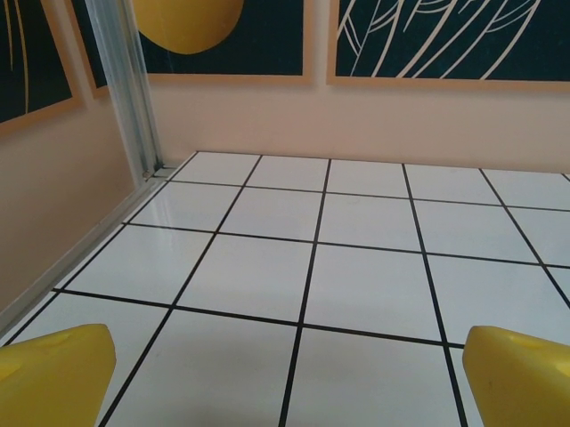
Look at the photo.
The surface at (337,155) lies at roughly 50.4 cm from the camera.
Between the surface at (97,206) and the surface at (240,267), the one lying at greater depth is the surface at (97,206).
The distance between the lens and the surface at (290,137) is 50.2 cm.
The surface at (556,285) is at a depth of 28.3 cm.
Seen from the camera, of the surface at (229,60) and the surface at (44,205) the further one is the surface at (229,60).
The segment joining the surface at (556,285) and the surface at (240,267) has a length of 26.1 cm.
